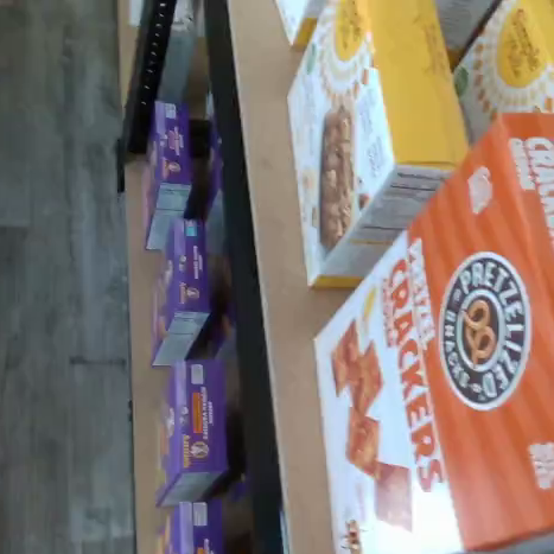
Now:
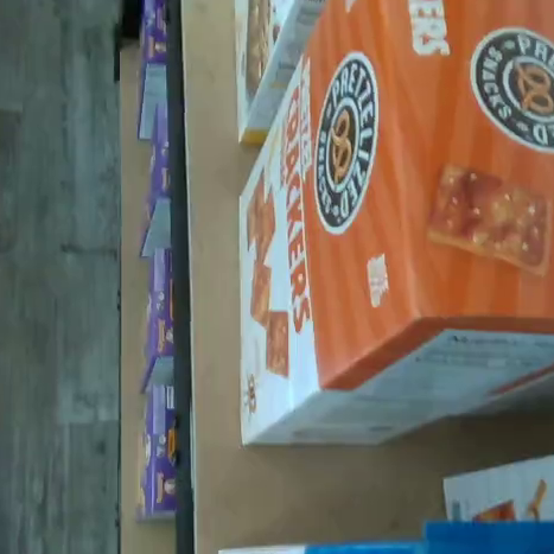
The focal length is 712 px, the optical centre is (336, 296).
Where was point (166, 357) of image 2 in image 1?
[192, 473]
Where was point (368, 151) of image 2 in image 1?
[519, 344]
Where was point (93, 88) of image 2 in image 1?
[97, 202]
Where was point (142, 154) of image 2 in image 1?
[152, 265]
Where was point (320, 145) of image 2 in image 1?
[447, 322]
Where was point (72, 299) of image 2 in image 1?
[82, 412]
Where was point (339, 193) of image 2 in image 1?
[481, 373]
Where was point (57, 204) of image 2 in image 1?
[65, 317]
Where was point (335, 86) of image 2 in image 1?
[463, 274]
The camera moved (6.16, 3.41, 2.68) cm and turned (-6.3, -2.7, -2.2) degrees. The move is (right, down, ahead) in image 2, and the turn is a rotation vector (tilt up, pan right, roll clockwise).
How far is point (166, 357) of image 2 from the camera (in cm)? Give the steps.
Match in image 1: (192, 473)
Lens distortion: small
Corrected for the turn = (192, 473) rotated by (6.3, 2.7, 2.2) degrees = (224, 386)
Shift in x = 224 − 166 = 58 px
Pixels from centre = 224 − 336 = -112 px
Depth = (focal length × move right − pixels from centre × move ahead) ÷ shift = (712 × 6.16 − (-112) × 2.68) ÷ 58 = (4385.92 − (-300.16)) ÷ 58 = 4686.08 ÷ 58 = 80.8 cm
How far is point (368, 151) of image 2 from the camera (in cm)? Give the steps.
Match in image 1: (519, 344)
Lens distortion: small
Corrected for the turn = (519, 344) rotated by (6.3, 2.7, 2.2) degrees = (554, 273)
Shift in x = 554 − 368 = 186 px
Pixels from centre = 554 − 336 = 218 px
Depth = (focal length × move right − pixels from centre × move ahead) ÷ shift = (712 × 6.16 − 218 × 2.68) ÷ 186 = (4385.92 − 584.24) ÷ 186 = 3801.68 ÷ 186 = 20.4 cm
